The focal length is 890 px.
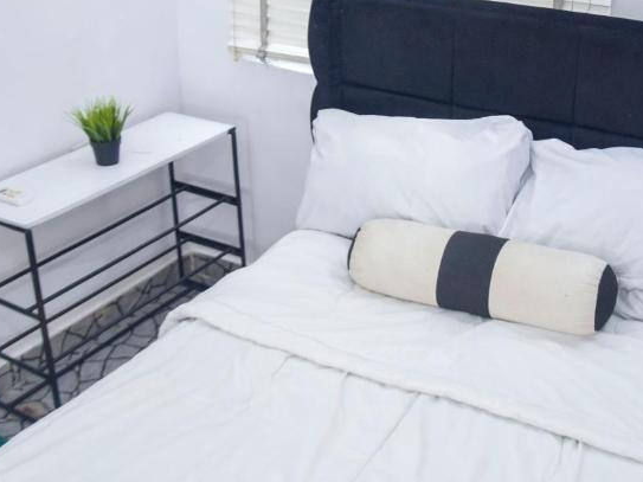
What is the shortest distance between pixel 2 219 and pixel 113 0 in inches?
37.4

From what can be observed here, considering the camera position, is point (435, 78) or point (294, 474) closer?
point (294, 474)

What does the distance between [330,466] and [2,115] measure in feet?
5.44

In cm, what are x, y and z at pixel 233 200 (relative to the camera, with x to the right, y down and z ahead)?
(-32, -15, 335)

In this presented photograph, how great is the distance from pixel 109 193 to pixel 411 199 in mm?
1297

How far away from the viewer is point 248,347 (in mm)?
2229

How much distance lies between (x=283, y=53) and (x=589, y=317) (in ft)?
5.26

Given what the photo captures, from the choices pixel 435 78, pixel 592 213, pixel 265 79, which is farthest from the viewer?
pixel 265 79

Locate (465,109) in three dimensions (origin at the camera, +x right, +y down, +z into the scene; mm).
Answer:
(443, -403, 2691)

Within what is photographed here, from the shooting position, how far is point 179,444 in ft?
6.37

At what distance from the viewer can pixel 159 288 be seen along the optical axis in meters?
3.58

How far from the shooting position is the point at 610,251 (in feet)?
7.24

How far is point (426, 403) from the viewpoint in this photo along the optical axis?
1.98 metres

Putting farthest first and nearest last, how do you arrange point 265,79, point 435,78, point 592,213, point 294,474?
point 265,79 > point 435,78 > point 592,213 > point 294,474

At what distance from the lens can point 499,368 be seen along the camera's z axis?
2040 millimetres

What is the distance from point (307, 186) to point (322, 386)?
832 millimetres

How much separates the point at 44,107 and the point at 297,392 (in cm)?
148

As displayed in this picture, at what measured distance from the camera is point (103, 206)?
3.28 meters

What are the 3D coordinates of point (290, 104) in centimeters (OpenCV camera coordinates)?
(-11, -50, 329)

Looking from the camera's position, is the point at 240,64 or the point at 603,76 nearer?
the point at 603,76

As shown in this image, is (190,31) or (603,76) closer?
(603,76)

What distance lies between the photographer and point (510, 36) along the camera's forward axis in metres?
2.51

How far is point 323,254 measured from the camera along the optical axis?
258 cm
